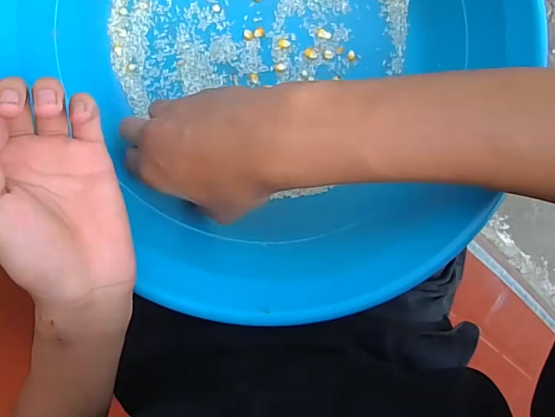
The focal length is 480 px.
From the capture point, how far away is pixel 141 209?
1.129ft

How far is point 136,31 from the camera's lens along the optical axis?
0.384m

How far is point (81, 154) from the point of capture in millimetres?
263

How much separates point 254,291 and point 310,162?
0.104 m

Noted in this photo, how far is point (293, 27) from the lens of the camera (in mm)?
392

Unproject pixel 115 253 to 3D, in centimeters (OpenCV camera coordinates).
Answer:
(-8.8, 2.6, 25.4)

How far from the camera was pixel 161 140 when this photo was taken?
30.0 cm

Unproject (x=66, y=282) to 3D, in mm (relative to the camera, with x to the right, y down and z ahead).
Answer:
(-105, 40, 225)

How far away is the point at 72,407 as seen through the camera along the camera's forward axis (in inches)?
11.87

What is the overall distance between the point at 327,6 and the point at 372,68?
6.6 centimetres

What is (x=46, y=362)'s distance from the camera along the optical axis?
272 mm

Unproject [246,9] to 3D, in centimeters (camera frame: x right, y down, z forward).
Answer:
(-2.0, -16.8, 38.5)

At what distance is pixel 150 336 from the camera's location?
41.4 centimetres

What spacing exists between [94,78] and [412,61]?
0.278m

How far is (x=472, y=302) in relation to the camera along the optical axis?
0.635m
